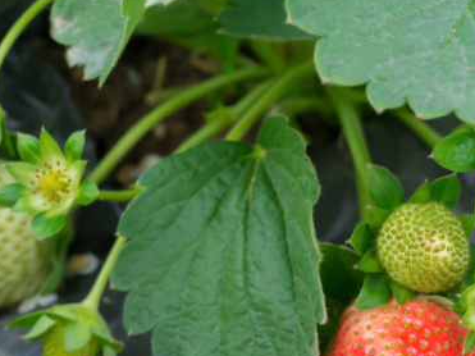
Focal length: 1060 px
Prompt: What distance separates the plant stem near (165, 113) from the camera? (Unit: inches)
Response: About 10.2 inches

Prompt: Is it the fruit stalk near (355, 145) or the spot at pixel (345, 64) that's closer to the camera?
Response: The spot at pixel (345, 64)

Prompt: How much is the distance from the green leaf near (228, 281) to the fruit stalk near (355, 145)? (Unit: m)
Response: About 0.049 metres

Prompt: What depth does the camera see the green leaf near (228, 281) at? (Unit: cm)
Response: About 21.0 centimetres

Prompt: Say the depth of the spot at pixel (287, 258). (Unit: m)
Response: About 0.208 metres

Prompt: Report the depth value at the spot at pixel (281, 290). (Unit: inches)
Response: About 8.1 inches

